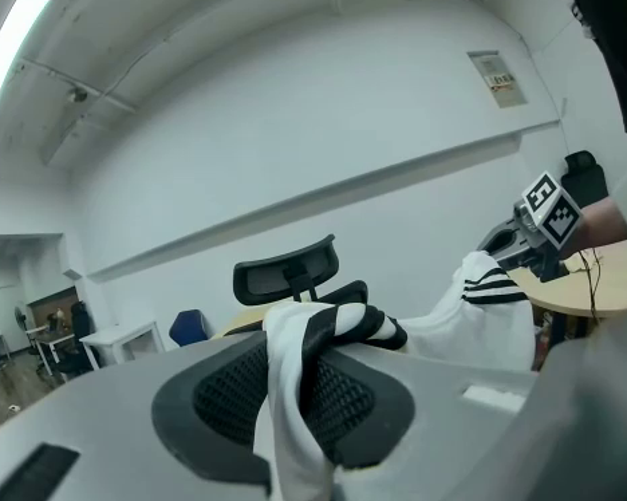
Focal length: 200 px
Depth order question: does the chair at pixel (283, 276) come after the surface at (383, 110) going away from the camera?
No
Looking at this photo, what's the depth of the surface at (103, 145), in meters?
In camera coordinates, the surface at (103, 145) has a depth of 1.488 m.
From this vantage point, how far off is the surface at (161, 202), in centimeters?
The depth of the surface at (161, 202) is 149.0 cm.
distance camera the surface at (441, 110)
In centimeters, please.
Seen from the camera, the surface at (441, 110) lies at a depth of 118.3 cm.
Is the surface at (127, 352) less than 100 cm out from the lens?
No
